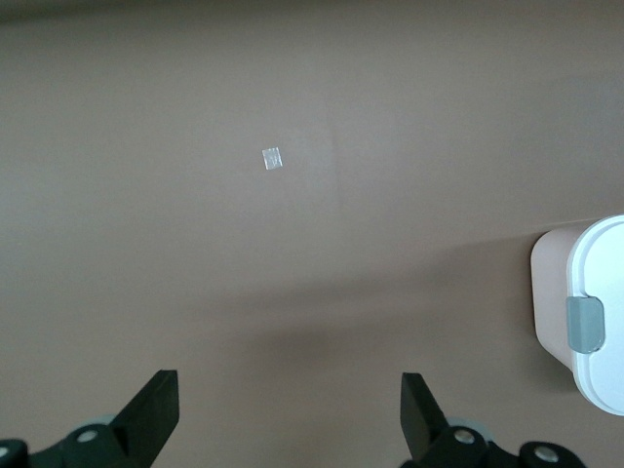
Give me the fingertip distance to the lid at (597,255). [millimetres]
Close to 416 mm.

